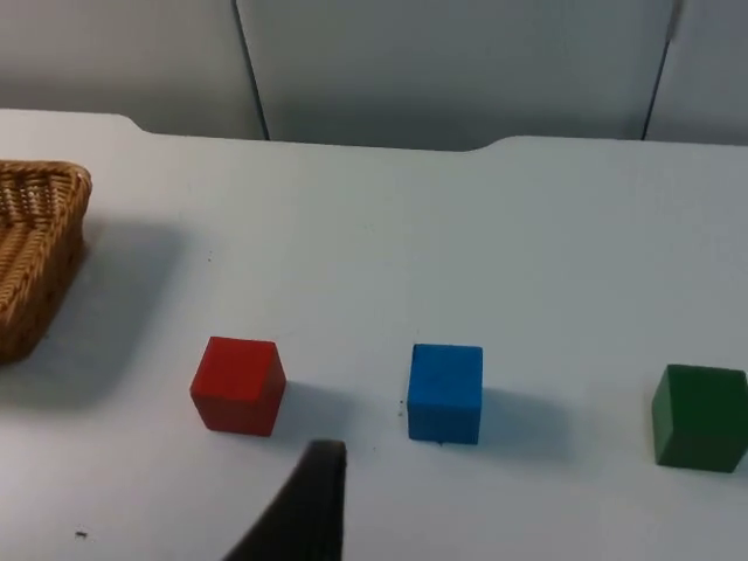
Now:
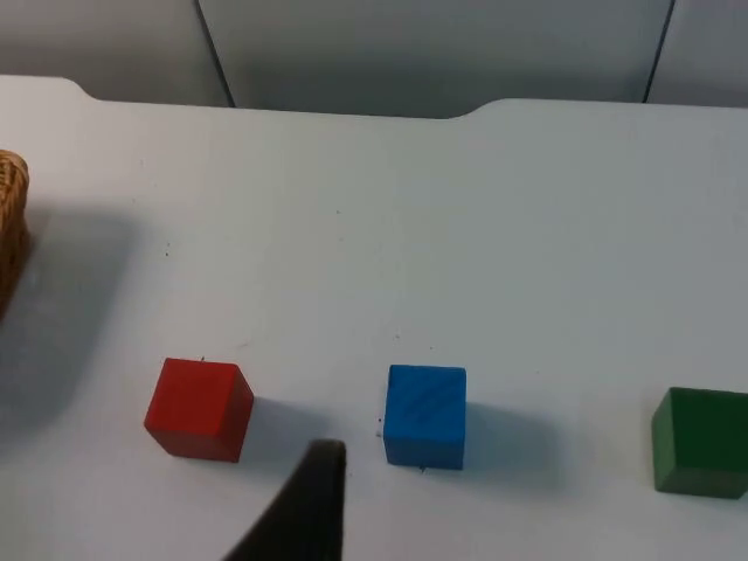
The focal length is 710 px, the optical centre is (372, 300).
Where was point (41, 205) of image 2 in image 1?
[96, 217]
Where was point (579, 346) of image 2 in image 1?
[584, 341]
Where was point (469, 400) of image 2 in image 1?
[485, 381]
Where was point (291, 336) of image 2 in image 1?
[321, 329]
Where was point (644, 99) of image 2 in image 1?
[642, 137]
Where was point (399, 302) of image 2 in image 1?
[419, 302]
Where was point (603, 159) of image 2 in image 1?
[605, 186]
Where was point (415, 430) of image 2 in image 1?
[436, 398]
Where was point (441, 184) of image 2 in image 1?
[458, 204]
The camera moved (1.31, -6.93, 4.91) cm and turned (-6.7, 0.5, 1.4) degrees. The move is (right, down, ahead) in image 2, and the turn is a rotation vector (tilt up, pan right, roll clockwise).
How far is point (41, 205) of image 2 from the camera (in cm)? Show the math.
In image 1: (96, 217)
Lens distortion: small
Corrected for the turn = (96, 217) rotated by (6.7, -0.5, -1.4) degrees = (80, 138)
Disparity in y = 138 − 205 = -67 px
Pixels from centre = 138 − 300 = -162 px
Depth = (focal length × move down − pixels from centre × move ahead) ÷ disparity = (710 × (-6.93) − (-162) × 4.91) ÷ (-67) = (-4920.3 − (-795.42)) ÷ (-67) = -4124.88 ÷ (-67) = 61.6 cm
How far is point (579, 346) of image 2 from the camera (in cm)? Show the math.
In image 1: (584, 341)
Lens distortion: small
Corrected for the turn = (584, 341) rotated by (6.7, -0.5, -1.4) degrees = (577, 253)
Disparity in y = 253 − 346 = -93 px
Pixels from centre = 253 − 300 = -47 px
Depth = (focal length × move down − pixels from centre × move ahead) ÷ disparity = (710 × (-6.93) − (-47) × 4.91) ÷ (-93) = (-4920.3 − (-230.77)) ÷ (-93) = -4689.53 ÷ (-93) = 50.4 cm
